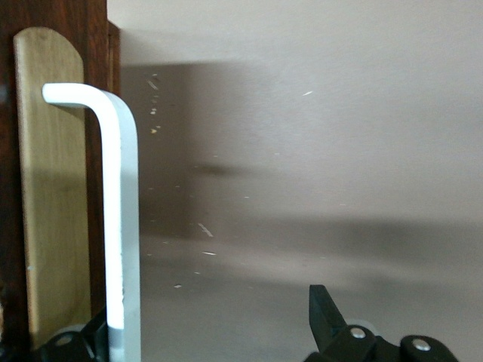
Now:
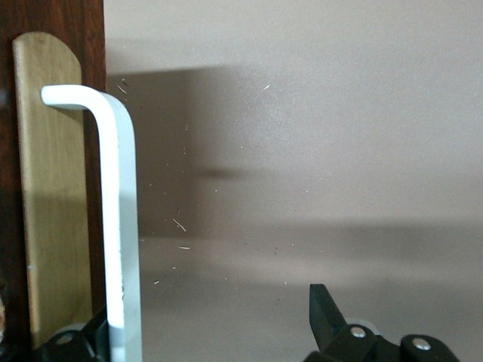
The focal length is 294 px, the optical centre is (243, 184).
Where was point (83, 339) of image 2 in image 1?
on the gripper
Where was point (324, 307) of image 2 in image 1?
on the gripper
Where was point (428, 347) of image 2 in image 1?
on the gripper
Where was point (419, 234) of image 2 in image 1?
[458, 257]
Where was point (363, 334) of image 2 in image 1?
on the gripper
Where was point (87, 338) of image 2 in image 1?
on the gripper
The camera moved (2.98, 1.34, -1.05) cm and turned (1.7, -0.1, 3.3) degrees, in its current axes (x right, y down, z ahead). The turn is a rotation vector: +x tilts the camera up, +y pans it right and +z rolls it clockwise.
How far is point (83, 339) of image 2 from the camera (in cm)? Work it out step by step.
In image 1: it moves with the camera, so can't triangulate
Depth ≈ 10.4 cm
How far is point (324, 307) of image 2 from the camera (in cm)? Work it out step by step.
In image 1: it moves with the camera, so can't triangulate
Depth ≈ 12.4 cm
